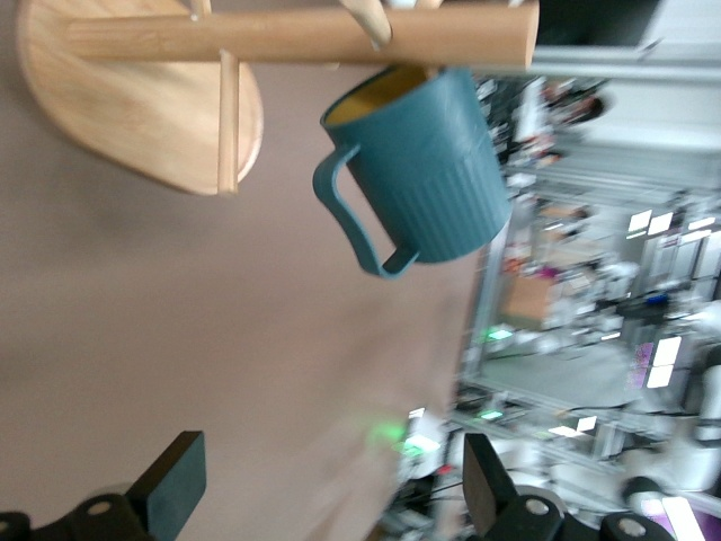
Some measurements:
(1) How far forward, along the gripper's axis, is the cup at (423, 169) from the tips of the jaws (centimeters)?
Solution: About 5.6 cm along the axis.
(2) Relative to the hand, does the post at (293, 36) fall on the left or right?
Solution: From what I can see, left.
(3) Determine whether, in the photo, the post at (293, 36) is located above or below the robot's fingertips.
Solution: In the photo, the post at (293, 36) is above the robot's fingertips.
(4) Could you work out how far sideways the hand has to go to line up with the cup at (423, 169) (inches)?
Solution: 1.5 in right, roughly.
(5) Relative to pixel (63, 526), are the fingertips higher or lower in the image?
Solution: The fingertips are higher in the image.
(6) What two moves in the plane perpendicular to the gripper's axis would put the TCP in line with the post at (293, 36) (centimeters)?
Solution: The gripper should go 2.3 cm left and 17.2 cm up.
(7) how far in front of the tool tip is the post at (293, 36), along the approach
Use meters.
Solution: 0.058 m from the fingertips.
